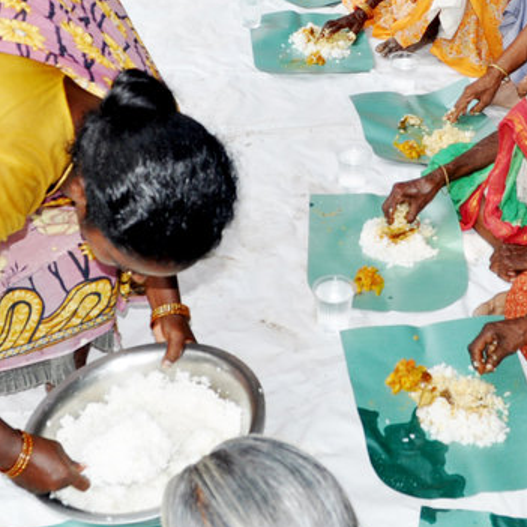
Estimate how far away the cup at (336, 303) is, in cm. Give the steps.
Endpoints: (333, 275), (333, 330)
Physical size ≈ 10.6 cm
Size in pixels = 330 - 275 = 55 px
Focal length ≈ 1150 px
Distance = focal length * physical size / size in pixels = 1150 * 10.6 / 55 = 221.6 cm
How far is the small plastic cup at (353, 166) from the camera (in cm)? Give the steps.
Endpoints: (351, 146), (351, 191)
Physical size ≈ 10.1 cm
Size in pixels = 191 - 146 = 45 px
Distance = focal length * physical size / size in pixels = 1150 * 10.1 / 45 = 258.1 cm
